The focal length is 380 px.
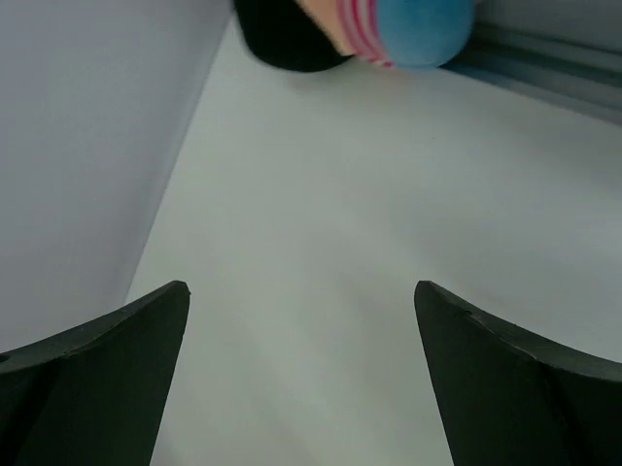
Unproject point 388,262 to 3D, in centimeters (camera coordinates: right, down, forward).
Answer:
(5.6, 1.9, 27.8)

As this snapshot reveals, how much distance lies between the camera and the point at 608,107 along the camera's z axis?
204 mm

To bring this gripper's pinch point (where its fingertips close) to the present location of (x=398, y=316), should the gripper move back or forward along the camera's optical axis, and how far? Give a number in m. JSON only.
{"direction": "forward", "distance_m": 0.120}

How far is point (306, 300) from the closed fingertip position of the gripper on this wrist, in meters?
0.180

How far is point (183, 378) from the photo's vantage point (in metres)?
0.439

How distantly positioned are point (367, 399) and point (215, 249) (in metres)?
0.226

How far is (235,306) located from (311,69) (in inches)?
9.21

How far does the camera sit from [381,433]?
27.1 centimetres

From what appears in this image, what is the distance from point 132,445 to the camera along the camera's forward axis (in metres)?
0.102

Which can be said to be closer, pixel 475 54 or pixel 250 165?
pixel 475 54

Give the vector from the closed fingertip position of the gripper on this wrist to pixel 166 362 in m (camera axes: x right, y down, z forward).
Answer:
(-0.044, 0.022, -0.024)

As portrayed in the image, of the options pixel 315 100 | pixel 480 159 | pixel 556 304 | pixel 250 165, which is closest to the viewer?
pixel 556 304

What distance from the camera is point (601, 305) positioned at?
0.644 feet

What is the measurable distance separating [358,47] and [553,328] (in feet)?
0.692

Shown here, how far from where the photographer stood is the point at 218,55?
1.443ft

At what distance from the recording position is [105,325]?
96 millimetres

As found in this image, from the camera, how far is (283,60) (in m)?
0.304

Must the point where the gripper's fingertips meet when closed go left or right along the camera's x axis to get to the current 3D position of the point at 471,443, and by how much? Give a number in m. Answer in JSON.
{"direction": "right", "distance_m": 0.047}

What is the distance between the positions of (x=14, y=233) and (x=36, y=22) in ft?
0.774

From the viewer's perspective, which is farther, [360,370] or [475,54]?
[360,370]

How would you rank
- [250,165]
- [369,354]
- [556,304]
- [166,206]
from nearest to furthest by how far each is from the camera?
[556,304] < [369,354] < [250,165] < [166,206]

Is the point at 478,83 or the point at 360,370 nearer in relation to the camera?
the point at 478,83

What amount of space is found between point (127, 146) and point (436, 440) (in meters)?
0.462

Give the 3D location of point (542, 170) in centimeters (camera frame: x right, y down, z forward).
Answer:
(13.4, -3.8, 21.8)

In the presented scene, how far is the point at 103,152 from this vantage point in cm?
46.5

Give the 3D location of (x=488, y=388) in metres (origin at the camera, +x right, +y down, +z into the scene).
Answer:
(0.043, 0.037, 0.091)

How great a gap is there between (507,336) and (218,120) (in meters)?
0.401
